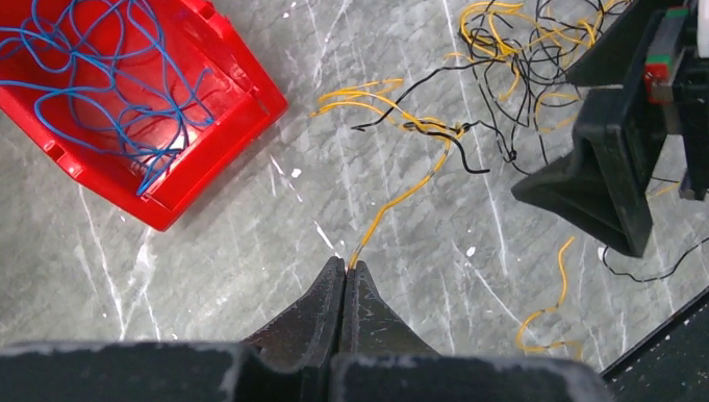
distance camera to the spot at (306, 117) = 33.9 cm
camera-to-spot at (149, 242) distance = 31.9 cm
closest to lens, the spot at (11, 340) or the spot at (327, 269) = The spot at (327, 269)
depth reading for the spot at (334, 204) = 33.2 cm
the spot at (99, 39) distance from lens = 33.0 cm
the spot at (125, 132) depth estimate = 32.2 cm
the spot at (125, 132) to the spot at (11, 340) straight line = 15.9 cm
